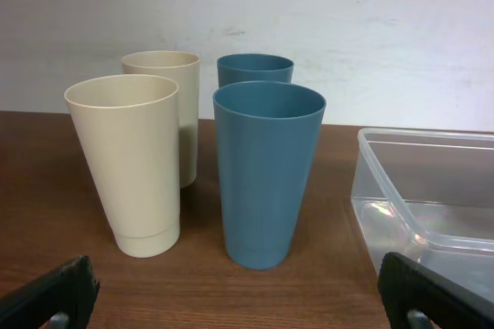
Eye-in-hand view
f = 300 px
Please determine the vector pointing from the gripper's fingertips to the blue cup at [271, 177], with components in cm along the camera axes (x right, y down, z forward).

(2.5, -2.4, 13.4)

